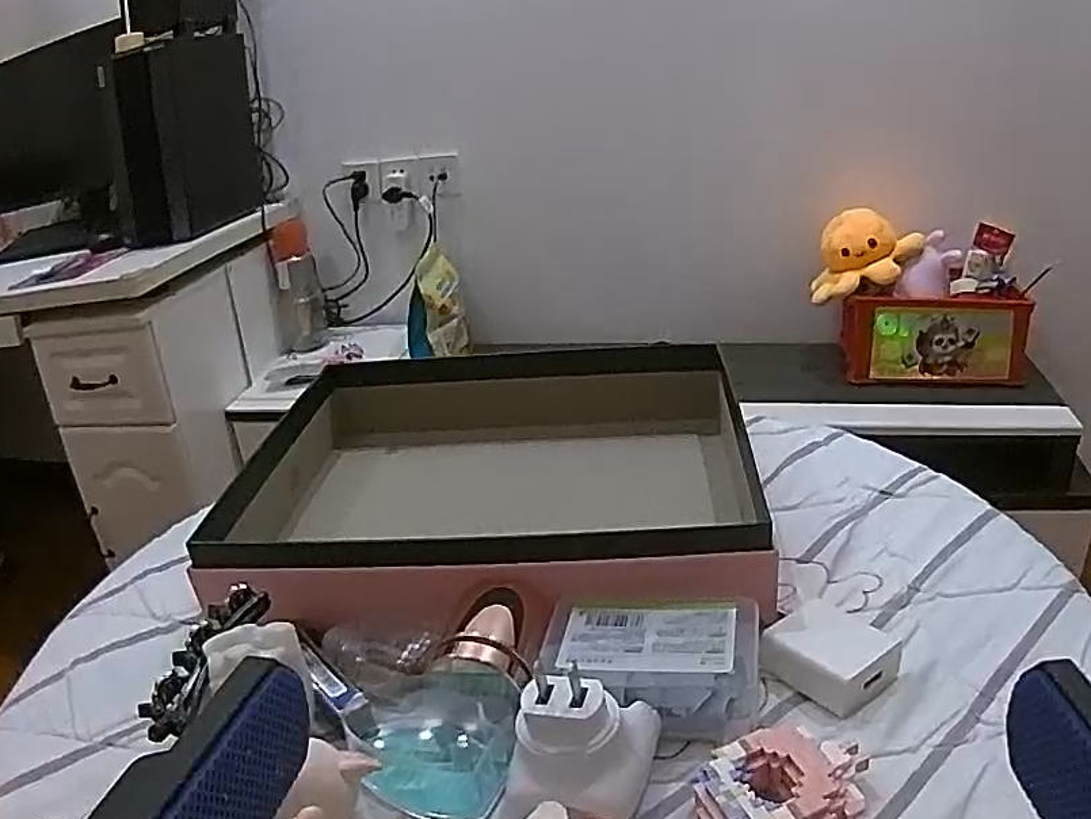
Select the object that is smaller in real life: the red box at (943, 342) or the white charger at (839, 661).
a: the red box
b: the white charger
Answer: b
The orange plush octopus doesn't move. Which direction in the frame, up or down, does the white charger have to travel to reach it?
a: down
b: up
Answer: b
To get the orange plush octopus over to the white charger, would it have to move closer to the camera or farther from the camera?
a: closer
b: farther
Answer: a
